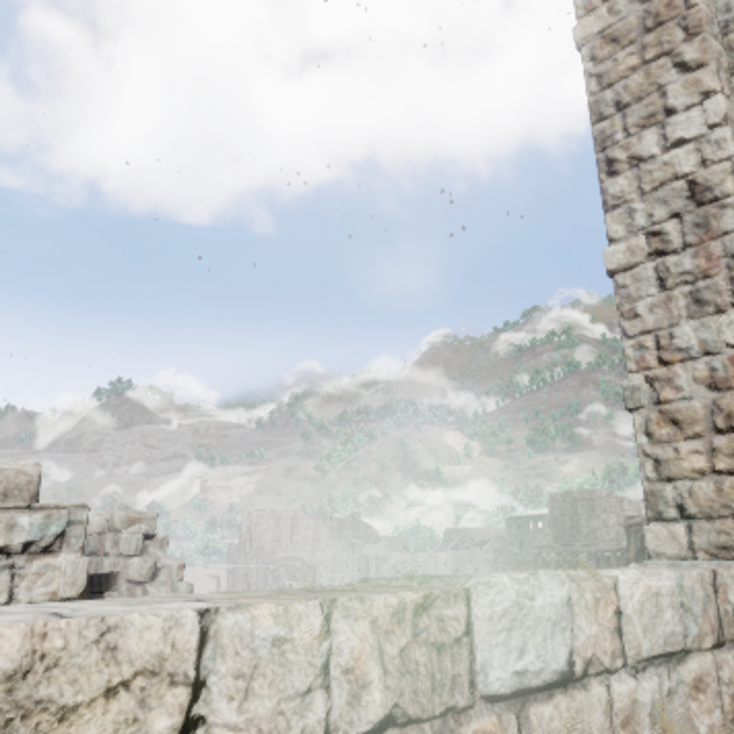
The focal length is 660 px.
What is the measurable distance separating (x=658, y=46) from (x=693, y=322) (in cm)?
281

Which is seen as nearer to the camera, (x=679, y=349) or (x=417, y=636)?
(x=417, y=636)

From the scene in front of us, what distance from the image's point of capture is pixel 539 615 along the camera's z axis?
9.27 feet

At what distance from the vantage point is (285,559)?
78.2 metres

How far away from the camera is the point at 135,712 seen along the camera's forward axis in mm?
1823

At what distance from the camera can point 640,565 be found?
481cm

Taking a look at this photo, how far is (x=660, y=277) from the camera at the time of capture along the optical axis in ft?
19.2

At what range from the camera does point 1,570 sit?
5132 millimetres

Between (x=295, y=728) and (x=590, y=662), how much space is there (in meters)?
1.63

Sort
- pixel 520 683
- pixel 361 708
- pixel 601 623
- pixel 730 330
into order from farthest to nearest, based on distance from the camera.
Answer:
pixel 730 330 → pixel 601 623 → pixel 520 683 → pixel 361 708

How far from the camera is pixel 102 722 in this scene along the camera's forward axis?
1771 millimetres

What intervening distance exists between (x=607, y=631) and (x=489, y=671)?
3.04 feet

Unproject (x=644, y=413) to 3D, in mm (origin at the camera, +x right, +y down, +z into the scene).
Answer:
(2528, 408, 5828)

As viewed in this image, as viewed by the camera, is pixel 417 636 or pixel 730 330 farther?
pixel 730 330

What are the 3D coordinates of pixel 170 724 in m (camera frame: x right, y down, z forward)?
(-0.52, 0.96, 1.87)

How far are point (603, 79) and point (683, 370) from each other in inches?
126

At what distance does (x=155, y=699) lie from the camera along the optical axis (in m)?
1.86

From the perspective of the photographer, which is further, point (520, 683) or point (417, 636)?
point (520, 683)

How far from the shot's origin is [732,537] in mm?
5114

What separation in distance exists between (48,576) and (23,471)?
2.85 feet

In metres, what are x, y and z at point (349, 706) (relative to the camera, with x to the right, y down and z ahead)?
(-0.05, 1.11, 2.23)

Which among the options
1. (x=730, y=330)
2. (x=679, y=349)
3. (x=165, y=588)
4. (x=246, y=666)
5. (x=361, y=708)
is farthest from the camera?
(x=165, y=588)

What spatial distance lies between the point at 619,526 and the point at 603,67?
2682 inches
